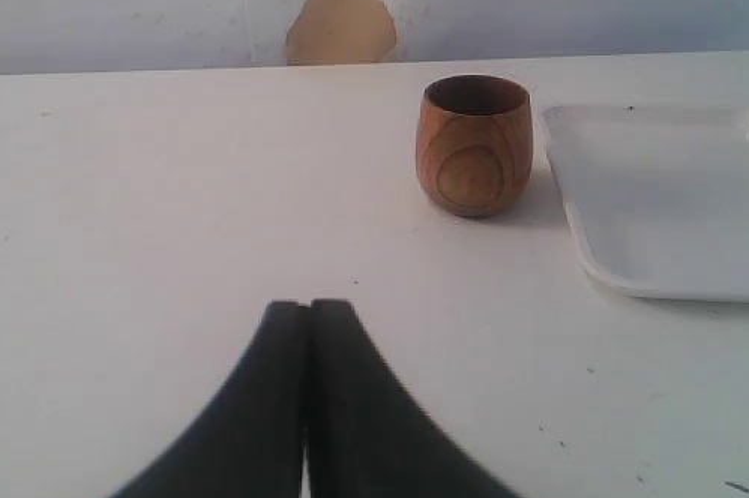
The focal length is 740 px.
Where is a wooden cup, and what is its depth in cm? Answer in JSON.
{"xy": [473, 137], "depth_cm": 38.7}
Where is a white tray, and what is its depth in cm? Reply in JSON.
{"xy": [670, 189], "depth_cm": 42.8}
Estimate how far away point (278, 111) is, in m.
0.56
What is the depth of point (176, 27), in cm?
64.3
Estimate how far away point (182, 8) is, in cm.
63.5
